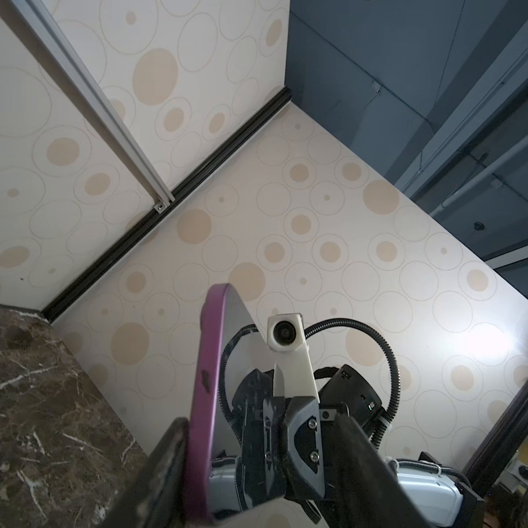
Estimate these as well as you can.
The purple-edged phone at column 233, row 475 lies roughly 0.012m from the fingertips.
